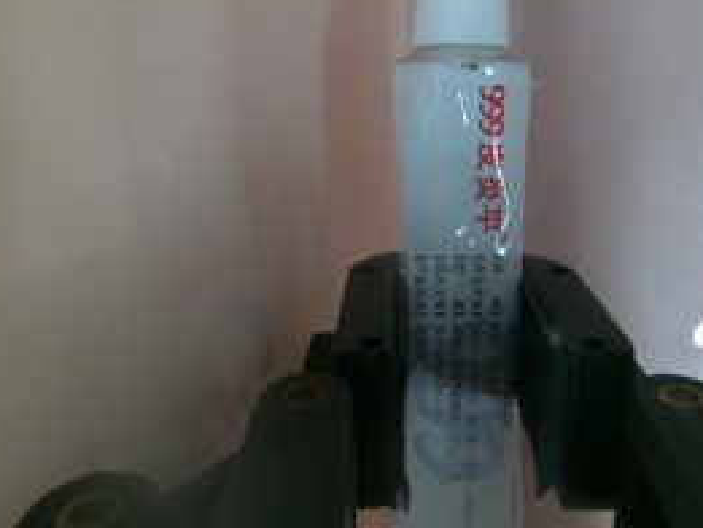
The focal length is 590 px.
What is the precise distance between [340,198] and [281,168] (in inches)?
0.64

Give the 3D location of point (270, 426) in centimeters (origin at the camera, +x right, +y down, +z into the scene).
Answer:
(-0.9, 1.8, 6.6)

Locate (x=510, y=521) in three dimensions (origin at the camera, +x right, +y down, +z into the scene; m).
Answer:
(0.029, 0.046, 0.102)

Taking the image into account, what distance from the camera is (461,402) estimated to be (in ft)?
0.31

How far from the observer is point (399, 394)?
8.2cm

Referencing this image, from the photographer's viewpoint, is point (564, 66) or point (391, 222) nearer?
point (564, 66)

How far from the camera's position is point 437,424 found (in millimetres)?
96

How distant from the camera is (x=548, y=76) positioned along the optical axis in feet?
0.40

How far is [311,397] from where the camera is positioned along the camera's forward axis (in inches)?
2.88

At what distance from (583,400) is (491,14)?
59 mm

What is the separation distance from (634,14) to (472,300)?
0.234ft

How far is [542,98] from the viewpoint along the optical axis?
0.12 meters

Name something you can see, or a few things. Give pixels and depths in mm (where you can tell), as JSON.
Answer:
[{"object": "white tube", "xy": [461, 189], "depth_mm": 89}, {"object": "pink inner wall", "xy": [79, 149]}]

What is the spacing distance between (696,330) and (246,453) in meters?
0.11

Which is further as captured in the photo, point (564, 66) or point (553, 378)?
point (564, 66)

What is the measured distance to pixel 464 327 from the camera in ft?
0.30

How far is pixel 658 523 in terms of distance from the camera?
0.06m

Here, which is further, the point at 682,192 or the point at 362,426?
the point at 682,192
